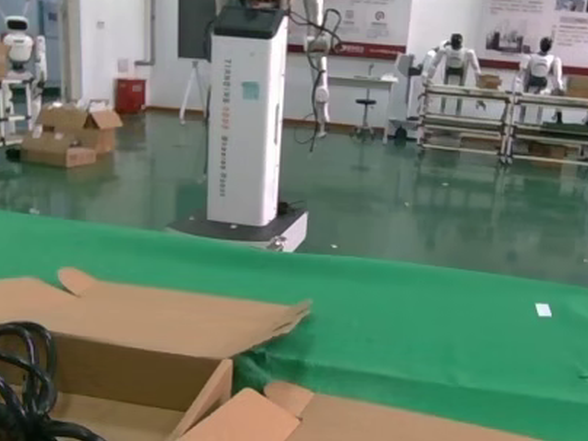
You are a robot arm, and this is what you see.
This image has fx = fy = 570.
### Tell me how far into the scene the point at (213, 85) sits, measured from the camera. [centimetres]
About 251.3cm from the camera.

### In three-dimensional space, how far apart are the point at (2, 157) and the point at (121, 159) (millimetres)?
That's roughly 931mm.

